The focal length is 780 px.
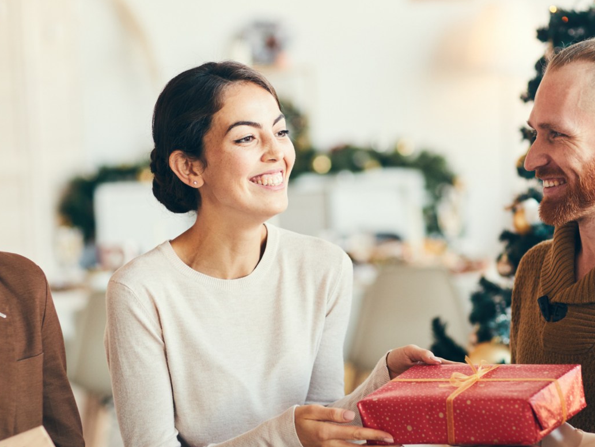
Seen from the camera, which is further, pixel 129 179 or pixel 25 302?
pixel 129 179

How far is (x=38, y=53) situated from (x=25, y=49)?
118 millimetres

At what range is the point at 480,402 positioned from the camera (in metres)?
1.24

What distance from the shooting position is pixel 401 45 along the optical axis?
274 inches

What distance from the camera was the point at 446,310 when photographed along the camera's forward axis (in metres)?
3.69

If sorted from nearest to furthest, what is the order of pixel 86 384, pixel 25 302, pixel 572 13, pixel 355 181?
pixel 25 302 < pixel 572 13 < pixel 86 384 < pixel 355 181

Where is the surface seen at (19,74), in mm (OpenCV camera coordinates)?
(-2399, -1289, 6734)

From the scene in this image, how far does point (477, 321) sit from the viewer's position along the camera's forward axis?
242cm

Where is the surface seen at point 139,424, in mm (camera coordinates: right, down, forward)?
(-325, 411, 1607)

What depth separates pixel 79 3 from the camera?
23.0 ft

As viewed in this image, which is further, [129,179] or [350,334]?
[129,179]

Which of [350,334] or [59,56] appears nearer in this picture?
[350,334]

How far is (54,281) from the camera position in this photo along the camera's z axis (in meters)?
4.48

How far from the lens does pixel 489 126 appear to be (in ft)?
22.6

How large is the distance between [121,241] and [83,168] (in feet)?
3.18

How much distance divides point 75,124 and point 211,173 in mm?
5556

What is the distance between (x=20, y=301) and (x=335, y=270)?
685 mm

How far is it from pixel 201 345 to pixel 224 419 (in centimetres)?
17

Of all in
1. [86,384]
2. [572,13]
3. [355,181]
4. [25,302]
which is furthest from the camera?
[355,181]

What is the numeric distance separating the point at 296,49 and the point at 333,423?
5.98 meters

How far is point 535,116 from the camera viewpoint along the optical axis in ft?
5.39

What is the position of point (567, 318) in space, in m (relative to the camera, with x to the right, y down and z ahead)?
(0.54, 0.19, 1.58)

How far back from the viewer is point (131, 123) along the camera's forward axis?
715cm
